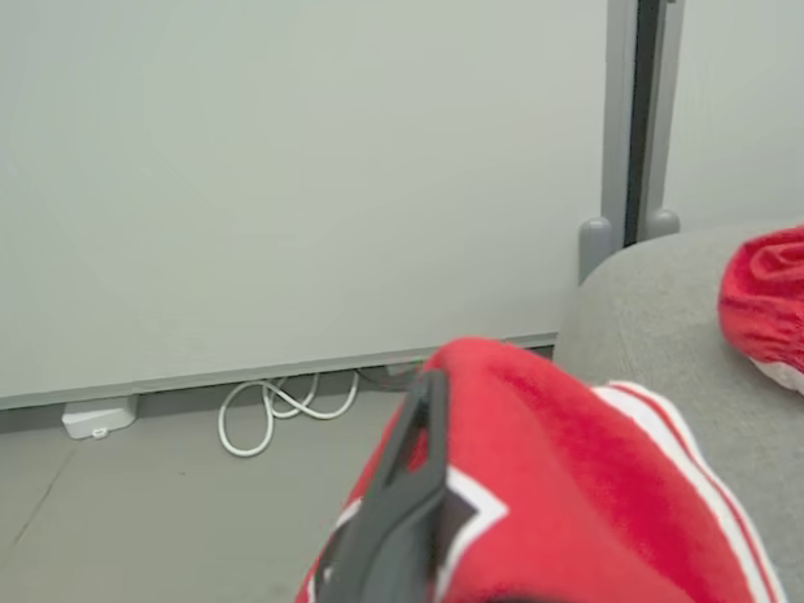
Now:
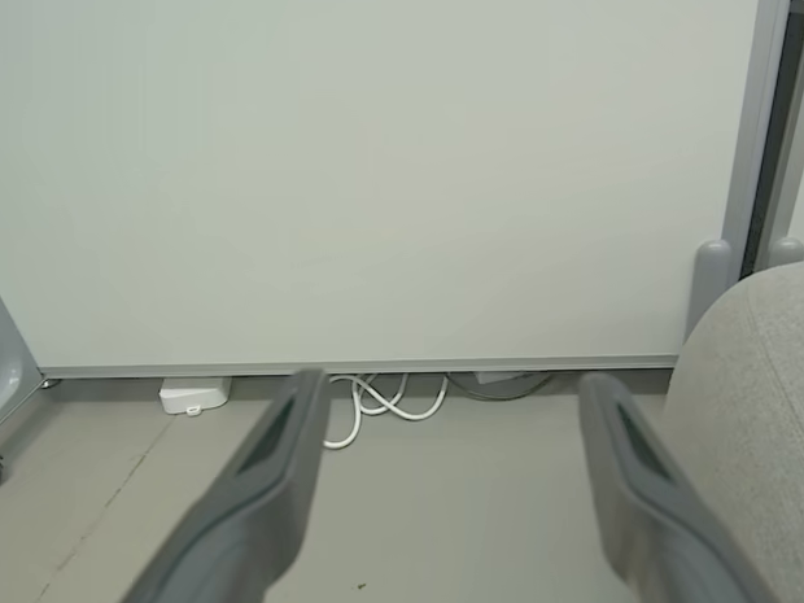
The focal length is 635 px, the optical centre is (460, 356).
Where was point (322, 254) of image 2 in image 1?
[211, 263]
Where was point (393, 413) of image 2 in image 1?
[305, 414]
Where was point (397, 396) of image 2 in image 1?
[309, 396]
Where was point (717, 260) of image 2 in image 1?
[599, 236]
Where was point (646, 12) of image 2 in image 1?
[501, 1]
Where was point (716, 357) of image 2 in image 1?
[579, 336]
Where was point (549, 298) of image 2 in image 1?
[444, 287]
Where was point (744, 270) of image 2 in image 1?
[624, 244]
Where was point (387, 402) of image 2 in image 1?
[298, 404]
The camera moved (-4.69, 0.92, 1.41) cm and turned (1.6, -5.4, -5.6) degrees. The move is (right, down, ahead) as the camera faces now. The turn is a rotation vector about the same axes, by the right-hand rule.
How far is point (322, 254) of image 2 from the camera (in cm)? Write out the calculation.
Same point in image 1: (211, 263)
Lens distortion: small
Without the rotation = (211, 263) rotated by (-1.6, 5.4, 5.6) degrees = (287, 263)
Disparity in x = 287 − 322 = -35 px
Pixels from centre = 287 − 460 = -173 px
Depth = (focal length × move right − pixels from centre × move ahead) ÷ disparity = (635 × (-4.69) − (-173) × 1.41) ÷ (-35) = (-2978.15 − (-243.93)) ÷ (-35) = -2734.22 ÷ (-35) = 78.1 cm
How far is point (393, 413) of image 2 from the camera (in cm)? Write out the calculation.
Same point in image 1: (305, 414)
Lens distortion: small
Without the rotation = (305, 414) rotated by (-1.6, 5.4, 5.6) degrees = (361, 418)
Disparity in x = 361 − 393 = -32 px
Pixels from centre = 361 − 460 = -99 px
Depth = (focal length × move right − pixels from centre × move ahead) ÷ disparity = (635 × (-4.69) − (-99) × 1.41) ÷ (-32) = (-2978.15 − (-139.59)) ÷ (-32) = -2838.56 ÷ (-32) = 88.7 cm
